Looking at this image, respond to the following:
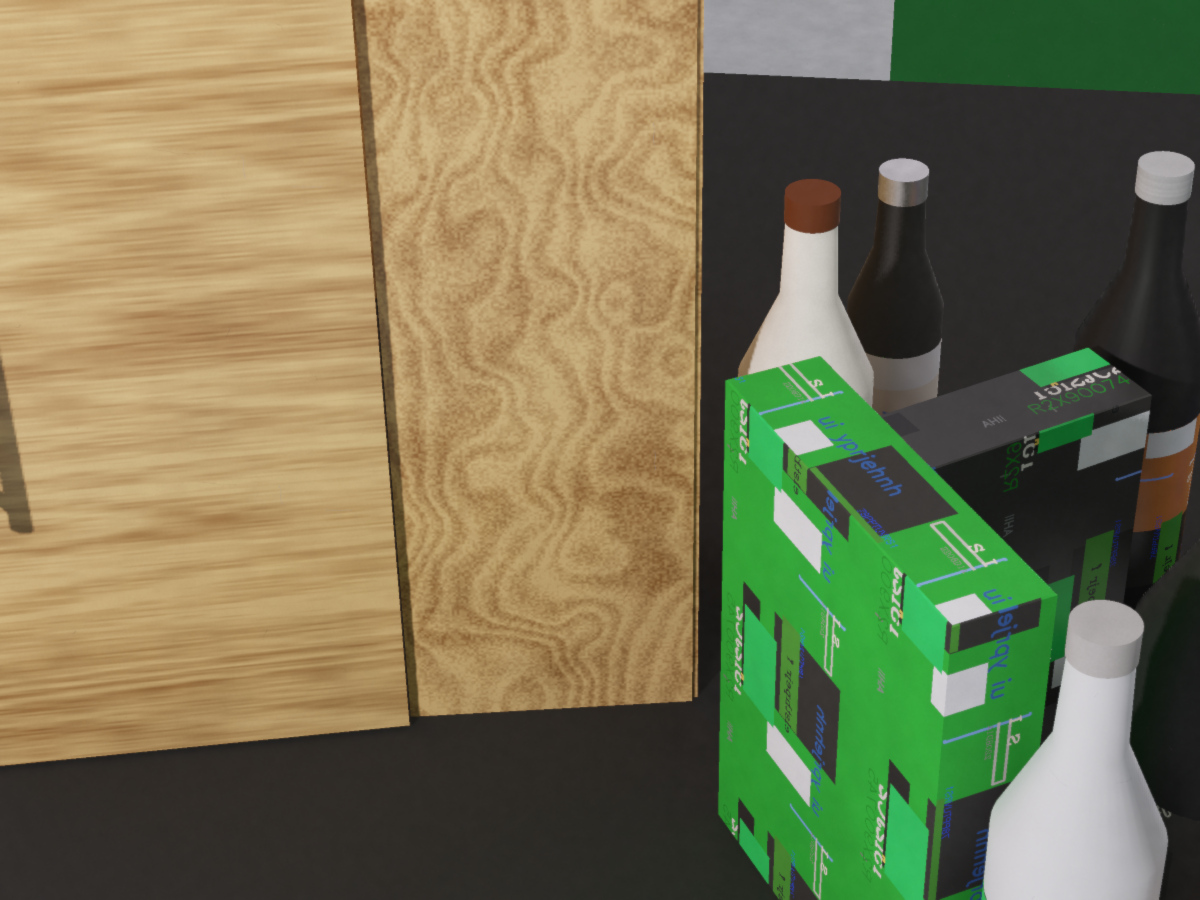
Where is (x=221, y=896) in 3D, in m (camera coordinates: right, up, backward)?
(-0.201, -0.238, -1.264)

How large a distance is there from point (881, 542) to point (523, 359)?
28.0 cm

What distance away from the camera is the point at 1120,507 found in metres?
1.319

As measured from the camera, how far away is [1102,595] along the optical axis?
135.2cm

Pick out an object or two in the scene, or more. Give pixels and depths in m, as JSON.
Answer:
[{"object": "box", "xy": [865, 651], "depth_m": 1.075}]

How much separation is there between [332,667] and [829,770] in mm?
326

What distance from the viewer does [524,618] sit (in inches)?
53.00

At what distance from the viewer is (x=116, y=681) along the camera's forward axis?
1.325 m

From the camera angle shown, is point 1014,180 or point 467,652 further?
point 1014,180

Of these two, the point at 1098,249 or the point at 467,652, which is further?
the point at 1098,249

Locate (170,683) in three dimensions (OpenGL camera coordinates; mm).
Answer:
(-241, -131, -1331)

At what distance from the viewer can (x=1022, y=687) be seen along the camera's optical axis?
102.9cm

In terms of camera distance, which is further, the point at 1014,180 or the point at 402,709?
the point at 1014,180

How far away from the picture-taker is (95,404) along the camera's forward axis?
1222 millimetres

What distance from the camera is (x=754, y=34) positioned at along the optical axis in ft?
13.759

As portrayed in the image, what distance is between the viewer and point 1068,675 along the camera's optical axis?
3.200 feet

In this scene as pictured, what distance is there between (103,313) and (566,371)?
241 mm

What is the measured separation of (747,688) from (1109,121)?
0.935 metres
